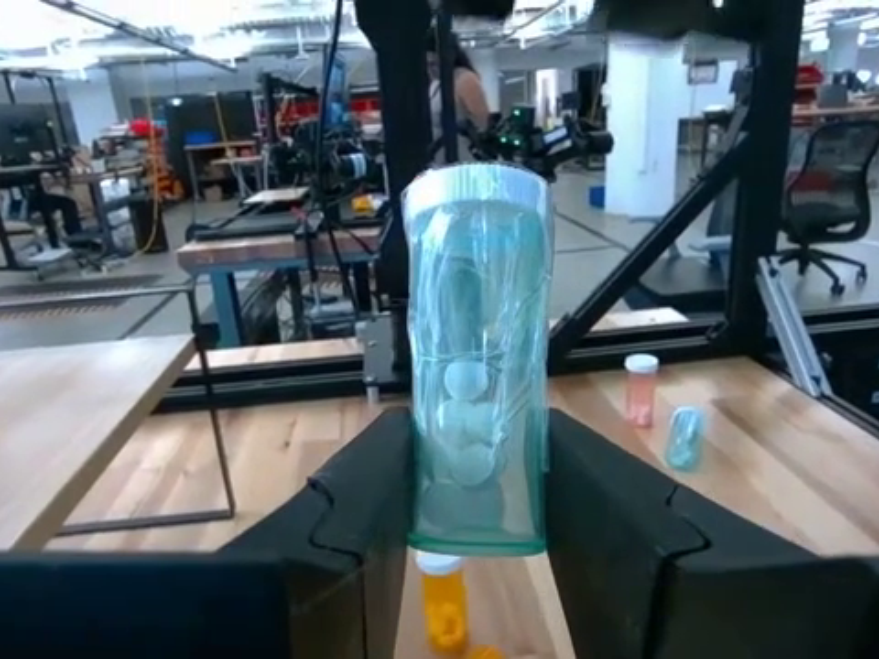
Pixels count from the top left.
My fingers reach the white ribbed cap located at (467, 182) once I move 4 mm left, 45 mm up and 4 mm forward.
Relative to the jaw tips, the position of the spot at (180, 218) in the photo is higher.
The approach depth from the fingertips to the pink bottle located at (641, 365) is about 386 mm.
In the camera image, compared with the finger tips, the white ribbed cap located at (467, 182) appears higher.
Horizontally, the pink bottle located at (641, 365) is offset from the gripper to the right.
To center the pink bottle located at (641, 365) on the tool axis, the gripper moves 176 mm right and 149 mm down.
